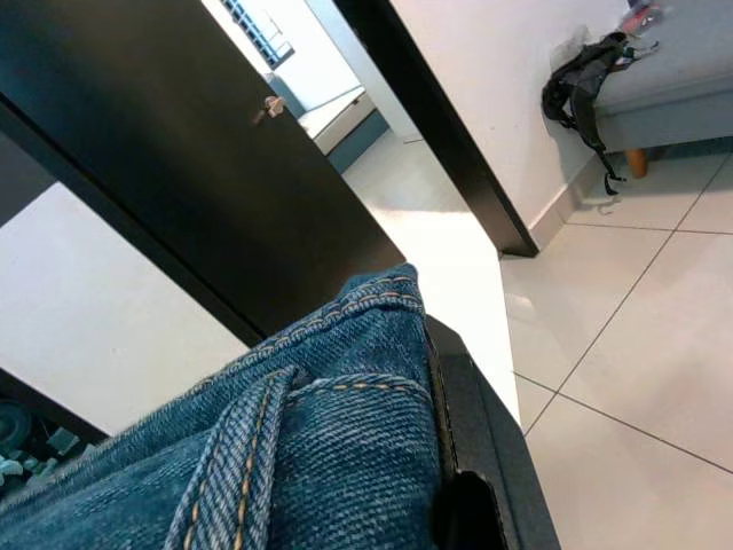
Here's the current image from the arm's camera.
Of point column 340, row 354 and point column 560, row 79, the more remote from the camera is point column 560, row 79.
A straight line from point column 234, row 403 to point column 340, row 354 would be 2 centimeters long.
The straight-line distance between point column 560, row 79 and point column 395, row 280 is 143 centimeters.
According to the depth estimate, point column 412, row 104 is 128 centimeters from the camera.
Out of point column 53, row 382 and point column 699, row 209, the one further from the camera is point column 699, row 209.
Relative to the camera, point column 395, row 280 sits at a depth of 10 centimeters.
